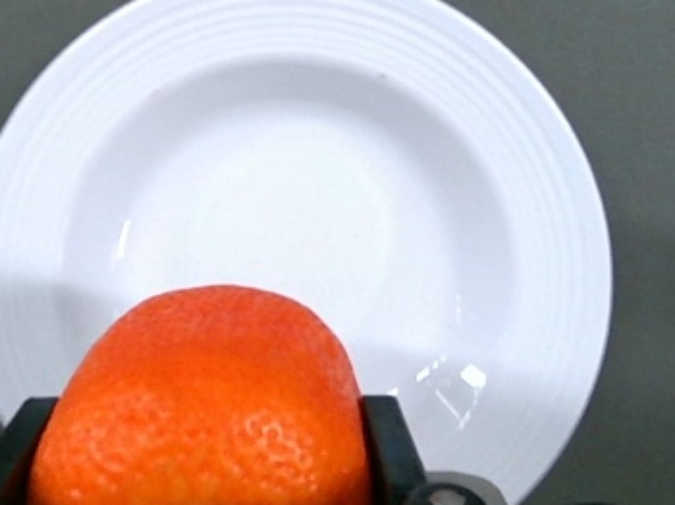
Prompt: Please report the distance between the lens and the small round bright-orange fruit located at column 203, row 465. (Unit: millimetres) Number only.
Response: 124

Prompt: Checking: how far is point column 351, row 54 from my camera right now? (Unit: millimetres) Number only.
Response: 250

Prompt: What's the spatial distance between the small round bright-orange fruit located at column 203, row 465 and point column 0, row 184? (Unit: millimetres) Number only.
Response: 161

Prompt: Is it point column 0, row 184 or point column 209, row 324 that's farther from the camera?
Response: point column 0, row 184

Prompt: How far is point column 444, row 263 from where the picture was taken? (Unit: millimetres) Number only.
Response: 281

